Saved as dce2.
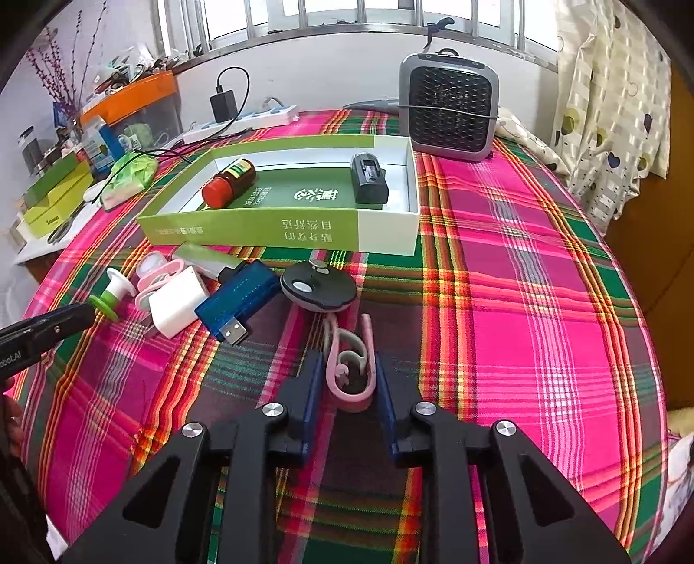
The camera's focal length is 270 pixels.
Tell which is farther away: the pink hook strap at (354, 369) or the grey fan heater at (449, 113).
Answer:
the grey fan heater
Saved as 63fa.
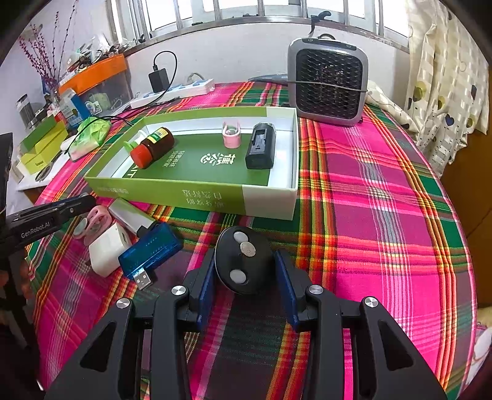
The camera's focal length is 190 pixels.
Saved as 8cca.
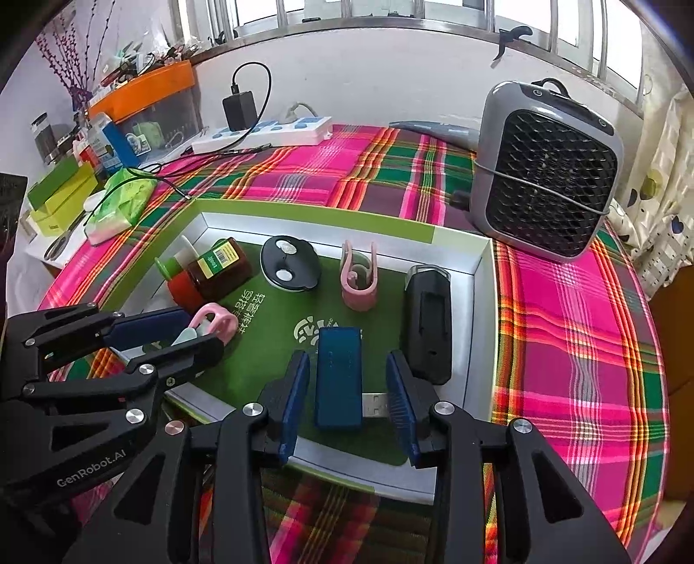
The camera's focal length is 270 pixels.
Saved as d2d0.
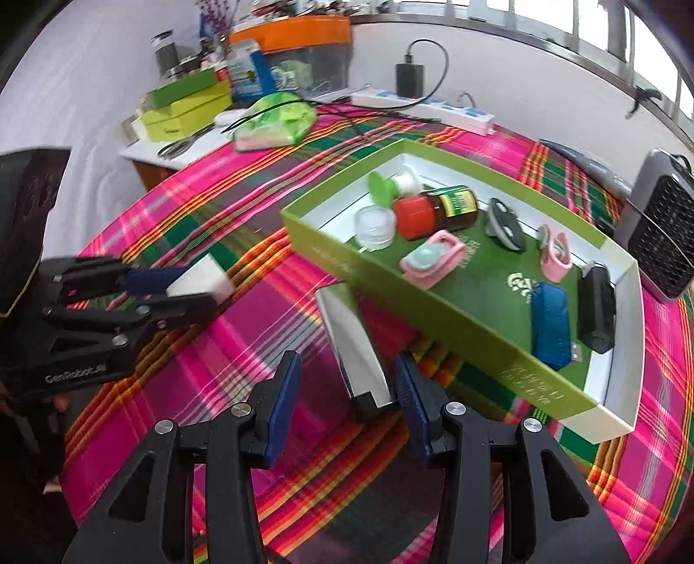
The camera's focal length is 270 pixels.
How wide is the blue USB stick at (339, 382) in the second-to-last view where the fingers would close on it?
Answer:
roughly 21 mm
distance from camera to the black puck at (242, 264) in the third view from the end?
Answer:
roughly 106 mm
